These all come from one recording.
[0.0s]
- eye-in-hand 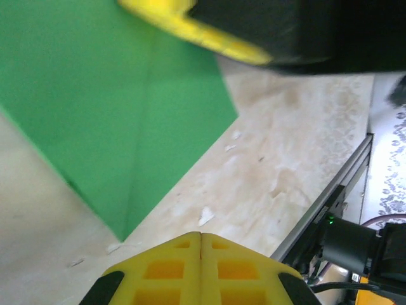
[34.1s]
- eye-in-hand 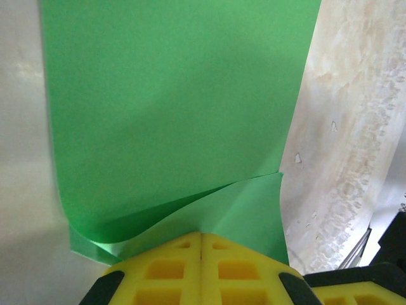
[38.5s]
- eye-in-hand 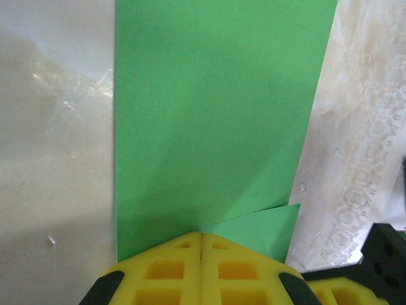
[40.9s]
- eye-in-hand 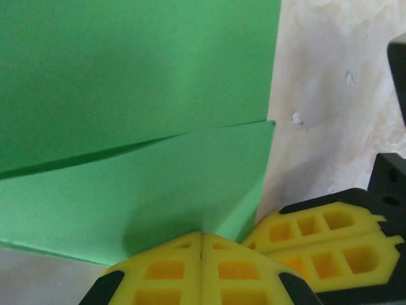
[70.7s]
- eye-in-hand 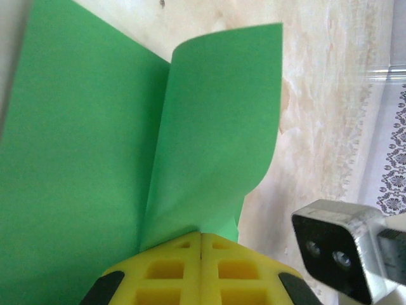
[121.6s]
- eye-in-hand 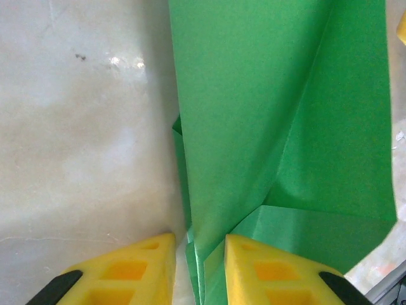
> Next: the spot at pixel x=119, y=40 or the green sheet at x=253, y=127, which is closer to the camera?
the spot at pixel x=119, y=40
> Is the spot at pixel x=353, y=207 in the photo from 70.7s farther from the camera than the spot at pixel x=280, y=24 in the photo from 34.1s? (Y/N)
Y
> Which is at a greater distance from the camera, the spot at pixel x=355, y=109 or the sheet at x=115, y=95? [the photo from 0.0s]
the spot at pixel x=355, y=109
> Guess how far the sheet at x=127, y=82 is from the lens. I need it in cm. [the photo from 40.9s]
5.6 cm
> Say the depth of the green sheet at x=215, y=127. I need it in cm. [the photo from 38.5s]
8.1 cm
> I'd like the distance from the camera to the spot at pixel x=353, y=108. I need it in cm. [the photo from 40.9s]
15.4 cm
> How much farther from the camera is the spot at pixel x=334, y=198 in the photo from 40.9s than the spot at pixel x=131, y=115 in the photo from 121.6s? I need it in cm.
3.9 cm
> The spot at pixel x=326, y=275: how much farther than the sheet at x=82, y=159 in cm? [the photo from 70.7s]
7.5 cm
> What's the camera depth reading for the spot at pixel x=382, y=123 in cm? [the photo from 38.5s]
26.5 cm
